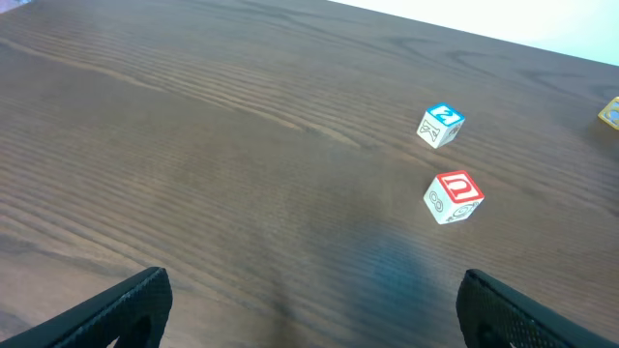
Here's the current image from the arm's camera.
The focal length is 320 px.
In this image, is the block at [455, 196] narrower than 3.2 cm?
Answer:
no
